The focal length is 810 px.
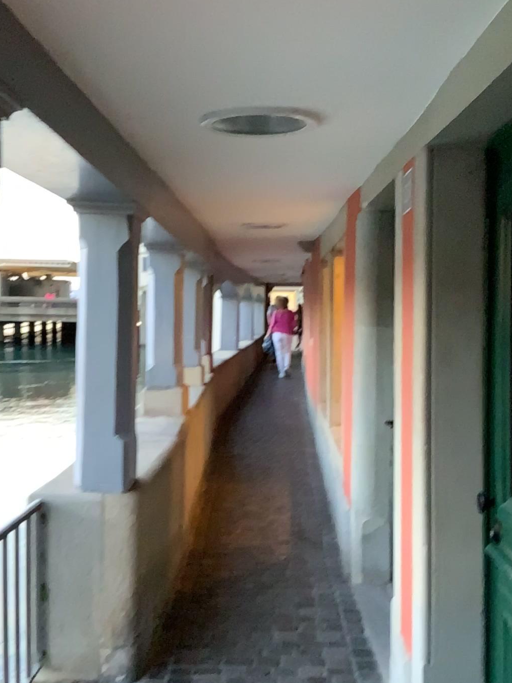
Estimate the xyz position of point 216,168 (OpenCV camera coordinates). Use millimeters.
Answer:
(-177, -780, 3637)

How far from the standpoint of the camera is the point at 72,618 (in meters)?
3.22

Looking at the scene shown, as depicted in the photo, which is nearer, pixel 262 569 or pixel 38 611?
pixel 38 611

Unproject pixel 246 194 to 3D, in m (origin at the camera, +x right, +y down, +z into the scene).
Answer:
(-0.05, -0.81, 4.47)

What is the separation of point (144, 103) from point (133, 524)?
68.7 inches

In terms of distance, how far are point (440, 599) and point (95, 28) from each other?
6.07 feet

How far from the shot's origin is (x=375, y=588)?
4058 mm

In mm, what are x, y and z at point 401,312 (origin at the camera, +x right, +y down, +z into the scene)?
(728, -146, 4026)

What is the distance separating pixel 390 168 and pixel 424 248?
1.11 metres

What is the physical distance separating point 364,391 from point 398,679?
1.55 meters

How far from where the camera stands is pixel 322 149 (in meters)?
3.18

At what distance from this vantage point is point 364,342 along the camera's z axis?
4.30 m

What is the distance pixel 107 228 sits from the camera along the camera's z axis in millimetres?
3184

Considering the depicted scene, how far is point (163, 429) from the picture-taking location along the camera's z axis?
4382 mm

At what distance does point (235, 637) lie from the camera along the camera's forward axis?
138 inches

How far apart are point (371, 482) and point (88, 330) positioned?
5.88 feet

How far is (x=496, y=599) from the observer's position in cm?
232

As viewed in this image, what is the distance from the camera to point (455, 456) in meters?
2.42

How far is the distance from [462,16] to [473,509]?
142cm
